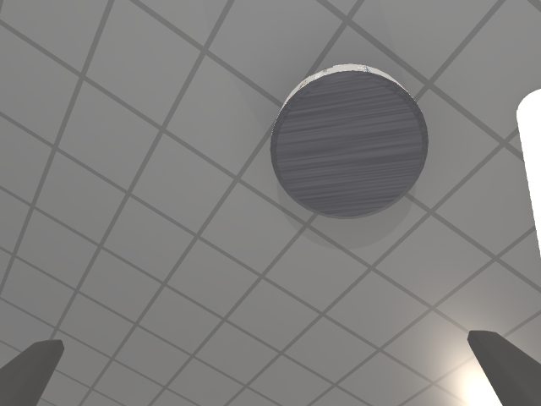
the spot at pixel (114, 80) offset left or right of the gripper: left: 9 centimeters
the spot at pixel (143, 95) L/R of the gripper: left
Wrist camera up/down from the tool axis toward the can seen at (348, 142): up
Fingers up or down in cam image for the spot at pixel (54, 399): down
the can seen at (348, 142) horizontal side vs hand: right
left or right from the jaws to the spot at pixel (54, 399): left
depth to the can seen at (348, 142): 20 centimeters
